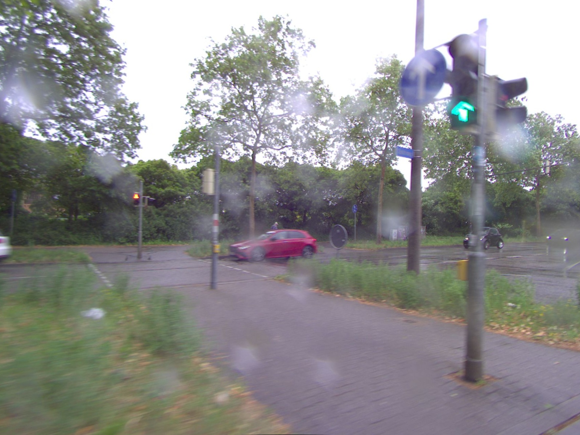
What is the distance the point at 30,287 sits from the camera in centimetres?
667

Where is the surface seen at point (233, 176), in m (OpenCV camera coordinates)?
(-3.56, -2.51, 22.64)

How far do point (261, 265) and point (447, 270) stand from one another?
22.9 feet

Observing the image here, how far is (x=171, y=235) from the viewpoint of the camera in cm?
2358

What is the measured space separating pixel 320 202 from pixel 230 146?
9167mm

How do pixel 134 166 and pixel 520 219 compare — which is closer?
pixel 134 166

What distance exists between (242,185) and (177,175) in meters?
4.87

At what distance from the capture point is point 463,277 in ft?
11.6

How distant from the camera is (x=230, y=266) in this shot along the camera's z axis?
12781 millimetres

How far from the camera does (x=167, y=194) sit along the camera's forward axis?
25.7 meters

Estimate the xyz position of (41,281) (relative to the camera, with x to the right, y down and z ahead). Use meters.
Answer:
(-4.38, 1.08, 6.26)

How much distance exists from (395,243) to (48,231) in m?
21.2

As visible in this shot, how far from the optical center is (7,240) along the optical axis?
1127 centimetres

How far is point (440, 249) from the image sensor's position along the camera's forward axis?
2752cm

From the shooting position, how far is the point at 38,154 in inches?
775

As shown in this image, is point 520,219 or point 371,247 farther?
point 520,219

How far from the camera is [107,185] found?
80.9 ft

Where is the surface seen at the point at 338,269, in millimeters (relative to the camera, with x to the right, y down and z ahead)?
(1183, 1238, 8756)

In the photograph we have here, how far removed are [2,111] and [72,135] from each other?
3.19 metres

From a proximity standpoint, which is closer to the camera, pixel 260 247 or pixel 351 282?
pixel 351 282

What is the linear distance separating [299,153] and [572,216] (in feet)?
164

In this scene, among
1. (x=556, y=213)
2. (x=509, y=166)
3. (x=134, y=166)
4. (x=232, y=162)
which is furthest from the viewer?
(x=556, y=213)

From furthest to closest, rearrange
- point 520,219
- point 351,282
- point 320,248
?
point 520,219 → point 320,248 → point 351,282
